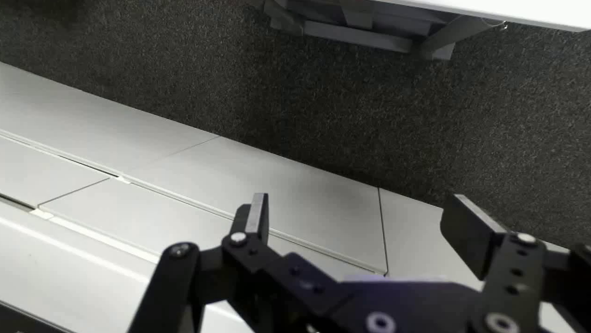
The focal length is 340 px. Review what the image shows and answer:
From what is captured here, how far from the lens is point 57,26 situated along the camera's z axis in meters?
1.405

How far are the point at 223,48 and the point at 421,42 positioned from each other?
26.91 inches

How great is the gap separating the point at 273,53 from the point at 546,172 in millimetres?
991

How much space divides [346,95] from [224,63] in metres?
0.466

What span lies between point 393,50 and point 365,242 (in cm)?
65.1

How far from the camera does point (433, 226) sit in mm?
987

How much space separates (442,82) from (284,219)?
712 mm

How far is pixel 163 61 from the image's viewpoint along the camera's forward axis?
134.0 cm

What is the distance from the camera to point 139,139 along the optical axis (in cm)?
104.2

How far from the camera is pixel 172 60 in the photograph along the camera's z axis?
4.356 ft

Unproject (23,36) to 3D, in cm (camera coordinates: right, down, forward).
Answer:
(-114.9, -55.2, 145.7)

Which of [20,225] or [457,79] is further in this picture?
[457,79]

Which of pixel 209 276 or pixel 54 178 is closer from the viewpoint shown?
pixel 209 276

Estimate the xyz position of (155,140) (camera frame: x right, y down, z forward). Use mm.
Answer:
(-438, -83, 1073)

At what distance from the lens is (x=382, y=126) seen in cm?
118.2

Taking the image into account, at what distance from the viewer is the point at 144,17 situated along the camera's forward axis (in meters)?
1.306

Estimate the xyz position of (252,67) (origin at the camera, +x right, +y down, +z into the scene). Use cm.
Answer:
(-15.7, -35.7, 123.9)

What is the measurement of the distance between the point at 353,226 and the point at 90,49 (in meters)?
1.283

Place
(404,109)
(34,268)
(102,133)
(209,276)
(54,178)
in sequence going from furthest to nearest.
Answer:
(404,109) → (102,133) → (54,178) → (34,268) → (209,276)

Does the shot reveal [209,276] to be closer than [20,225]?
Yes

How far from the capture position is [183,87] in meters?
1.345

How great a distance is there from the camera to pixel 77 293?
48.5 cm

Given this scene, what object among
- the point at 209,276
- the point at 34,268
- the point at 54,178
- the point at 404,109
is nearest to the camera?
the point at 209,276
